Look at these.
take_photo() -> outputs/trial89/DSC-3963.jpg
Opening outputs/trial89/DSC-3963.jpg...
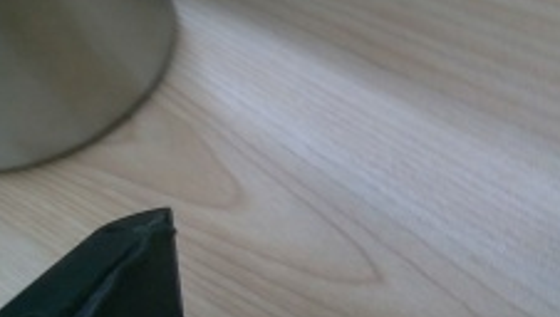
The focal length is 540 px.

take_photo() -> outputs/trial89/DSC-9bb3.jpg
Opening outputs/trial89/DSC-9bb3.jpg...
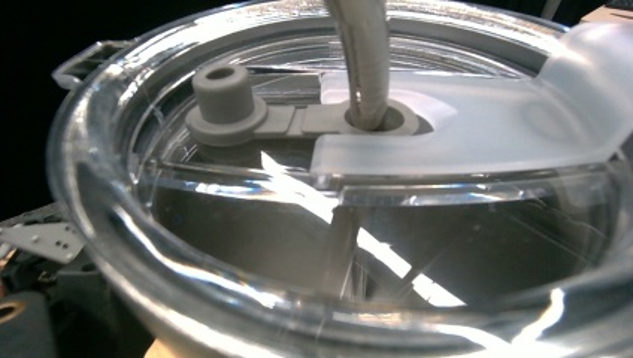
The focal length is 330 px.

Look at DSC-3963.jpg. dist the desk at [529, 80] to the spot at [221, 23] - 9 cm
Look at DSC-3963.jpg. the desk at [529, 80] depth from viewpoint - 14 cm
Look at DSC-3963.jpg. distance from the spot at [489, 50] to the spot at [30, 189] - 13 cm
